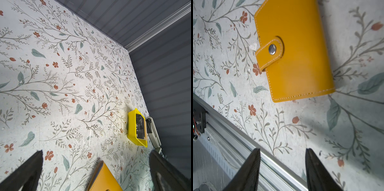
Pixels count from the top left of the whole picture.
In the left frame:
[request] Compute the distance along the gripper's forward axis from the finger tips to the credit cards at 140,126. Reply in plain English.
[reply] Approx. 277 mm.
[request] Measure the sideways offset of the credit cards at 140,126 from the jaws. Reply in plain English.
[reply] Estimate: 188 mm right.
